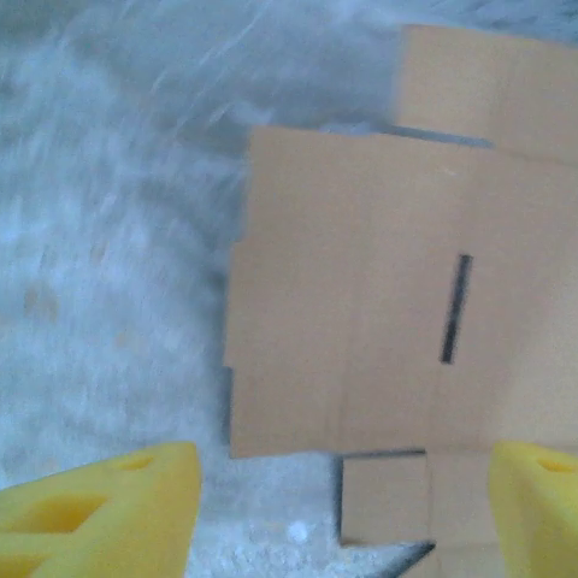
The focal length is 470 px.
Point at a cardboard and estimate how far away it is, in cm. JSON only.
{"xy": [576, 229], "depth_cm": 24.7}
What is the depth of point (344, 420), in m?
0.243
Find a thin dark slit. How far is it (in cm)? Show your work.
Pixel: (464, 267)
Edges: (445, 362), (467, 254)
Apparent span = √((467 − 445)² + (362 − 254)²) = 110 px
Real span ≈ 5.8 cm
Distance = focal length × real span / apparent span = 470 × 5.8 / 110 = 24.8 cm
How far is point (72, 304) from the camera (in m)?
0.225
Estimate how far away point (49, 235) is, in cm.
22.8
